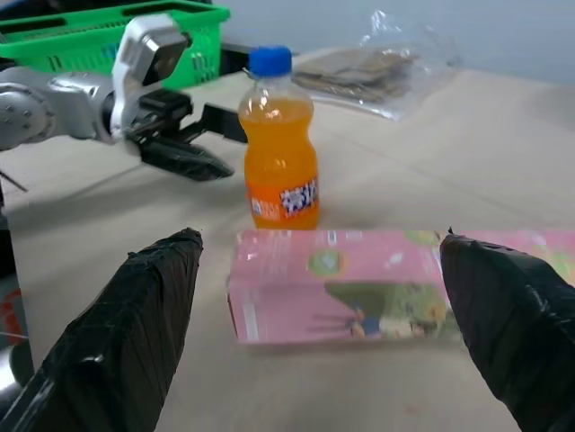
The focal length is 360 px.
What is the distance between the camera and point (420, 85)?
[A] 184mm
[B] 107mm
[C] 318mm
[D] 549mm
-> [D] 549mm
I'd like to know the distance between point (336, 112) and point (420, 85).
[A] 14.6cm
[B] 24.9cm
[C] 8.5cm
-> [A] 14.6cm
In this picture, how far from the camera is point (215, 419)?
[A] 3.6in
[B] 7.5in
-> [B] 7.5in
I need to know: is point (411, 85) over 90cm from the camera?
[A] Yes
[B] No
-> [B] No
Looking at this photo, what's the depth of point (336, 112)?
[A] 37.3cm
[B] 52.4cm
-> [B] 52.4cm
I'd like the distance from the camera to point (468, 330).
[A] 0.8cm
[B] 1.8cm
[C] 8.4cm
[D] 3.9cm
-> [C] 8.4cm
